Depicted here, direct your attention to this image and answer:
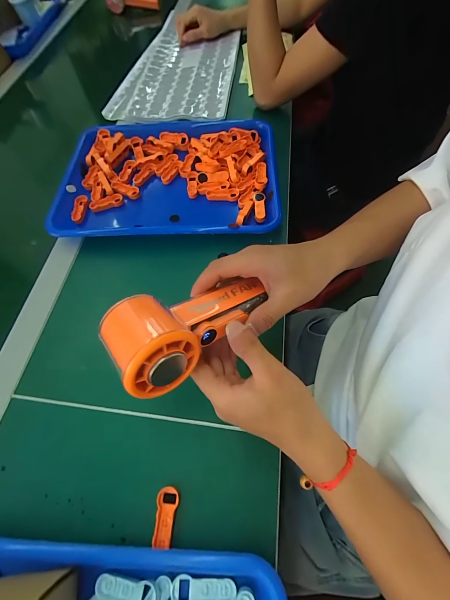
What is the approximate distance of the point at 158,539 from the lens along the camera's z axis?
241 millimetres

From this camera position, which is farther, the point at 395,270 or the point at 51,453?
the point at 51,453

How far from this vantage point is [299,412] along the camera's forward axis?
0.203m

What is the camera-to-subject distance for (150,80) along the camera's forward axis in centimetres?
58.3

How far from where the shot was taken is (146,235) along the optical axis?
1.258 feet

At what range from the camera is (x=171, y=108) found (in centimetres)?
53.4

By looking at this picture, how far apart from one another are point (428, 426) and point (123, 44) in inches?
44.09

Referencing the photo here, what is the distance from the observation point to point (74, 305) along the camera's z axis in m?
0.353

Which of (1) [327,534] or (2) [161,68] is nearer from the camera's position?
(1) [327,534]

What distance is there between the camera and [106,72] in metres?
0.955

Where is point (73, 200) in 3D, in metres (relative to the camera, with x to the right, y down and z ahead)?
(-0.233, -0.153, 0.429)

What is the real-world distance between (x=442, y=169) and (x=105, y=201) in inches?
16.82

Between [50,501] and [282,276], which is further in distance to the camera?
[50,501]

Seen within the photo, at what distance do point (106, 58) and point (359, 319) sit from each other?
1083mm

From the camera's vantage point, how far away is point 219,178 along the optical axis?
1.424ft

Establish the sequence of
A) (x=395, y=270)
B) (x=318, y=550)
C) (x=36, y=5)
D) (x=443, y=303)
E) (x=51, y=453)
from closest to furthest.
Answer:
(x=443, y=303)
(x=395, y=270)
(x=51, y=453)
(x=318, y=550)
(x=36, y=5)

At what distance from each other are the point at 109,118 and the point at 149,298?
502 millimetres

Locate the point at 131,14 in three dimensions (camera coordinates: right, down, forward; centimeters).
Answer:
(-23.6, -71.9, 70.1)

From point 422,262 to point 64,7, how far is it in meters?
1.022

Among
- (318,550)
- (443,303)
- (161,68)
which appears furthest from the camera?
(161,68)

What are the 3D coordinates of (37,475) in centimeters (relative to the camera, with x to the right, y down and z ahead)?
(-18.7, 17.4, 27.7)

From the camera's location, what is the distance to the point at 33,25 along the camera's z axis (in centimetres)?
68.9

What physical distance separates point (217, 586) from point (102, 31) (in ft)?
3.636
